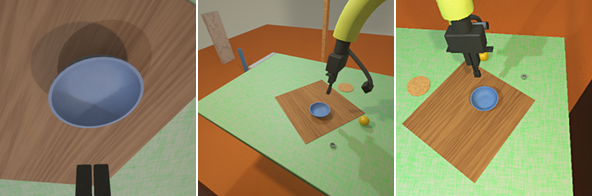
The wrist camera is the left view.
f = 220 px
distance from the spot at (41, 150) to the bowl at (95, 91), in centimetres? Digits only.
13.3
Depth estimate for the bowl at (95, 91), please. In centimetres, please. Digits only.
24.9
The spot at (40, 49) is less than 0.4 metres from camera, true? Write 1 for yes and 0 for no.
1
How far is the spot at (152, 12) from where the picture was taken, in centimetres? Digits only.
19.9
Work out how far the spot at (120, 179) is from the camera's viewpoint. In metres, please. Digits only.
0.431
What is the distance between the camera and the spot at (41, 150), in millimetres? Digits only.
317
